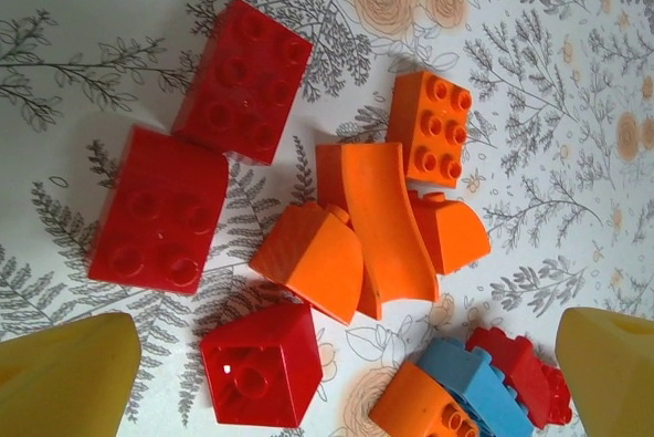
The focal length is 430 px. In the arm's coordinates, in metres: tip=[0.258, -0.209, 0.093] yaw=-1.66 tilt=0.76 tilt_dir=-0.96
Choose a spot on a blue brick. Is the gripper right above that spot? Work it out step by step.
Blue brick: at (465, 373)
Going straight down, the gripper lands at: (222, 269)
Offset right in the image: about 0.104 m
Offset up in the image: about -0.058 m
Image right, in the arm's axes = (cos(yaw), sin(yaw)) = (cos(-1.66), sin(-1.66)) = (-0.089, -0.996)
Image up, in the arm's axes = (-sin(yaw), cos(yaw)) = (0.996, -0.089)
Move = offset right * image right + offset up * image up = 0.104 * (-0.089, -0.996) + (-0.058) * (0.996, -0.089) = (-0.067, -0.098) m
New position = tip + move = (0.258, -0.209) + (-0.067, -0.098) = (0.191, -0.307) m
Length of the move = sqrt((-0.067)^2 + (-0.098)^2) = 0.119 m
Lined up (within 0.02 m)? 0.119 >= 0.02, so no
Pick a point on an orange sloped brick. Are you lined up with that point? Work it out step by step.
Orange sloped brick: at (453, 232)
Going straight down, the gripper lands at: (222, 269)
Offset right in the image: about 0.090 m
Offset up in the image: about 0.009 m
Image right, in the arm's axes = (cos(yaw), sin(yaw)) = (cos(-1.66), sin(-1.66)) = (-0.089, -0.996)
Image up, in the arm's axes = (-sin(yaw), cos(yaw)) = (0.996, -0.089)
Move = offset right * image right + offset up * image up = 0.090 * (-0.089, -0.996) + 0.009 * (0.996, -0.089) = (0.001, -0.090) m
New position = tip + move = (0.258, -0.209) + (0.001, -0.090) = (0.259, -0.299) m
Length of the move = sqrt(0.001^2 + (-0.090)^2) = 0.090 m
Lined up (within 0.02 m)? 0.090 >= 0.02, so no
